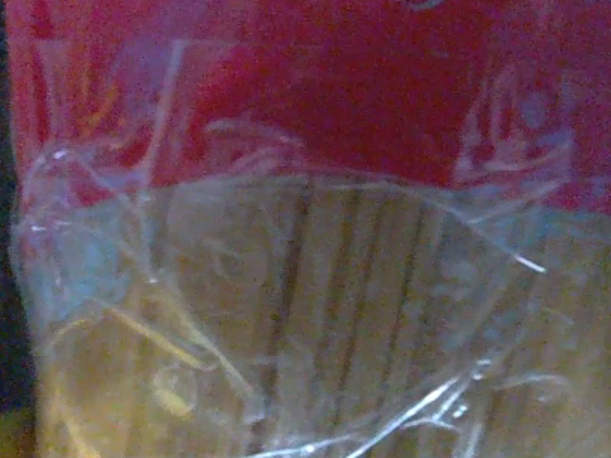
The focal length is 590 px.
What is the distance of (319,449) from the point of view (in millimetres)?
65

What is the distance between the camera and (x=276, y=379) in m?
0.062

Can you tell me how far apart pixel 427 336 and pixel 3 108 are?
64 mm

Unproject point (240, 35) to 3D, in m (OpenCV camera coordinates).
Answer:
(-0.006, -0.017, 0.052)

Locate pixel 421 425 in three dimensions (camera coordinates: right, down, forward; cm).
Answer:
(1.3, 2.1, 6.4)

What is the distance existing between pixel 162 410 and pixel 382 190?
1.35 inches

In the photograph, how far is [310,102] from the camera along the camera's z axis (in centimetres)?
5.3

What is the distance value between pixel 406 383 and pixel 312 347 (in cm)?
1.1

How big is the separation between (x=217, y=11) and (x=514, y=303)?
41 mm

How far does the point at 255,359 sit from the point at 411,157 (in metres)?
0.026

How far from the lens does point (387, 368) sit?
0.062 m

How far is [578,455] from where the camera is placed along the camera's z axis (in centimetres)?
6.9

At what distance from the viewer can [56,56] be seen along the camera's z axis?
0.186 ft

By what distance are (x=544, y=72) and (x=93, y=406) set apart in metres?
0.060

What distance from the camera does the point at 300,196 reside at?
5.6 cm

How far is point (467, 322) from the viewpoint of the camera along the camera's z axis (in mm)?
60

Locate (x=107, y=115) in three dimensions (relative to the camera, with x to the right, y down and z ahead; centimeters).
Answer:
(-1.9, -1.1, 5.7)

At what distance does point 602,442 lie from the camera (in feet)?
0.227
